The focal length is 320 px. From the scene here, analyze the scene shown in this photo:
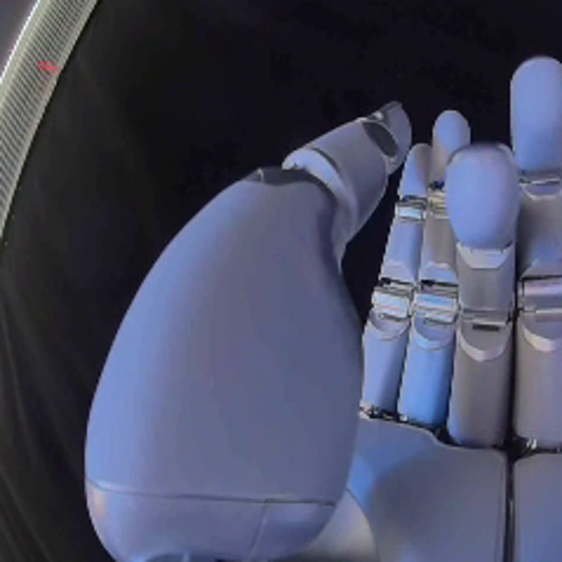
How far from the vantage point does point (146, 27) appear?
95.0 centimetres

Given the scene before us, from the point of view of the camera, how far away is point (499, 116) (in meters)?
0.500

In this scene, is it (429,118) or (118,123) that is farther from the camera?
(118,123)

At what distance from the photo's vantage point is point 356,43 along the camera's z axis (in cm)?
63.5

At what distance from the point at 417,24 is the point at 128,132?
2.818 ft

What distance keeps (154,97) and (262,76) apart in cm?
37.5

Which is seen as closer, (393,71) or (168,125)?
(393,71)

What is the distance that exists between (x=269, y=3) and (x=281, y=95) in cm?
26.9

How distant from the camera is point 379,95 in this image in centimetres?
60.3

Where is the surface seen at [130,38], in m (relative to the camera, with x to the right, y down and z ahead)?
(-0.589, -0.688, 0.979)

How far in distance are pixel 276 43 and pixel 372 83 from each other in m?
0.280

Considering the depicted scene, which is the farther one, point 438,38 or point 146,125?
point 146,125

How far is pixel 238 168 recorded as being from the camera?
719mm

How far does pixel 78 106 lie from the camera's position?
1.050m

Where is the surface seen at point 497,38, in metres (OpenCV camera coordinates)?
(0.472, -0.428, 0.505)

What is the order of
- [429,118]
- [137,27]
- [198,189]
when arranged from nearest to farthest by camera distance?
[429,118] < [198,189] < [137,27]

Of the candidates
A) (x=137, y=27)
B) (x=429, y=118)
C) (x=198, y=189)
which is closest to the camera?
(x=429, y=118)

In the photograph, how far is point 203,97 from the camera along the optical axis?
788 millimetres

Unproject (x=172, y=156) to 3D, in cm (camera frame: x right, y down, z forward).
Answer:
(-29.6, -25.8, 80.4)

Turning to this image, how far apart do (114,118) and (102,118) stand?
7.5 cm

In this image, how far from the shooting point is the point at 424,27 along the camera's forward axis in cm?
57.4

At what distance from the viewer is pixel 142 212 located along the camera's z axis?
827 mm

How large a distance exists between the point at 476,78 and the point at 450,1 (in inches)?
7.59
